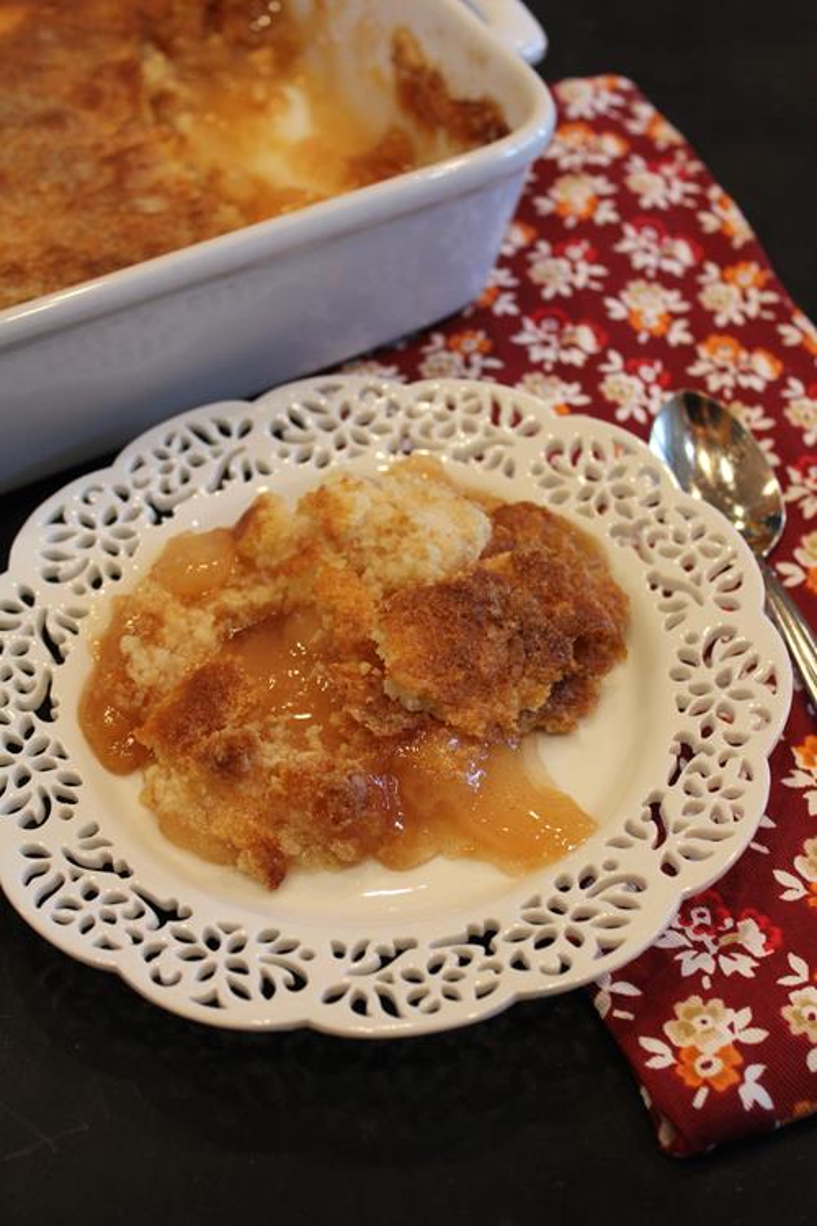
Input: Depth of the spoon bowl at [721, 466] from the viewer? Roughly is fine.
Output: about 548 mm
